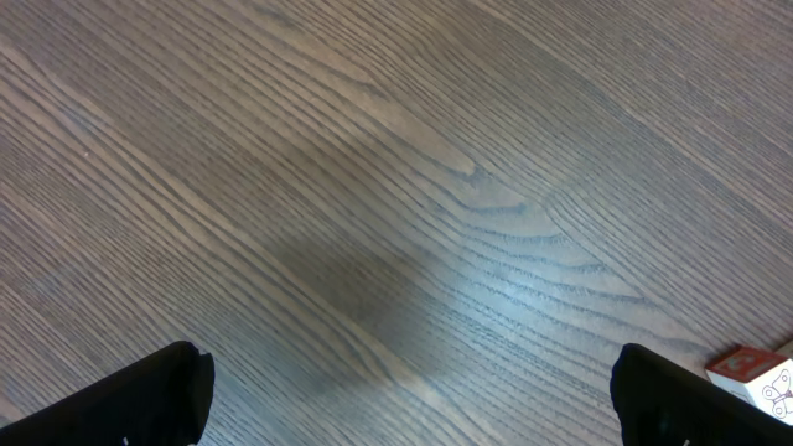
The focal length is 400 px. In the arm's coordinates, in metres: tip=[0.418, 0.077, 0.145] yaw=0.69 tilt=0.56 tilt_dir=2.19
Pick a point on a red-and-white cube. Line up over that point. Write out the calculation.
Red-and-white cube: at (752, 371)
Spot straight below the gripper: (383, 303)
Gap right in the picture ≈ 0.207 m
Gap up in the picture ≈ -0.033 m
Picture right, in the arm's axes = (cos(yaw), sin(yaw)) = (cos(0.69), sin(0.69)) = (0.771, 0.637)
Picture up, in the arm's axes = (-sin(yaw), cos(yaw)) = (-0.637, 0.771)
Move = gap right × picture right + gap up × picture up = 0.207 × (0.771, 0.637) + (-0.033) × (-0.637, 0.771) = (0.181, 0.106) m
New position = tip + move = (0.418, 0.077) + (0.181, 0.106) = (0.599, 0.183) m
Length of the move = √(0.181² + 0.106²) = 0.210 m
Lined up before moving (within 0.02 m)? 0.210 ≥ 0.02, so no
